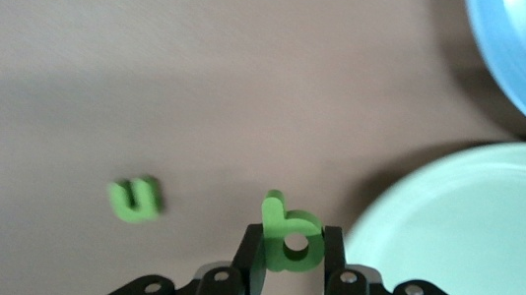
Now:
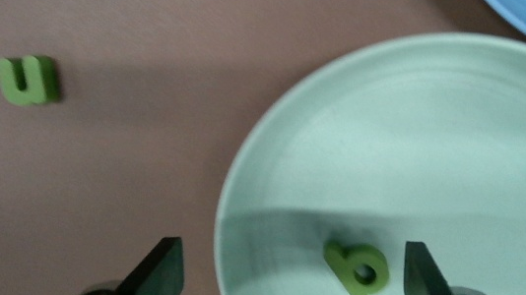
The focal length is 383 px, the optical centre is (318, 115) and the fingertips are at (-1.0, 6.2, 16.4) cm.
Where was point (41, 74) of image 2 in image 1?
[149, 193]
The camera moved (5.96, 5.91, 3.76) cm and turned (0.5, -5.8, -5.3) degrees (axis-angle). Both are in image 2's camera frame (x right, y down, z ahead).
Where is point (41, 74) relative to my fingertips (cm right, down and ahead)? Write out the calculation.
Same point in image 1: (149, 193)
Lens distortion: small
With the camera's turn undone = (149, 193) rotated by (-0.5, 5.8, 5.3) degrees = (187, 180)
Disparity in x = 187 - 41 = 146 px
Pixels from centre = 187 - 318 = -131 px
Depth = (focal length * move right - pixels from centre * move ahead) / disparity = (383 * 5.96 - (-131) * 3.76) / 146 = (2282.68 - (-492.56)) / 146 = 2775.24 / 146 = 19.0 cm
Right of the camera: about -13.9 cm
Down from the camera: about -2.1 cm
From the fingertips = (right, down, depth) - fingertips = (-13.9, -2.1, 19.0) - (-1.0, 6.2, 16.4) = (-12.9, -8.3, 2.6) cm
Would closing now pinch that exact spot? no
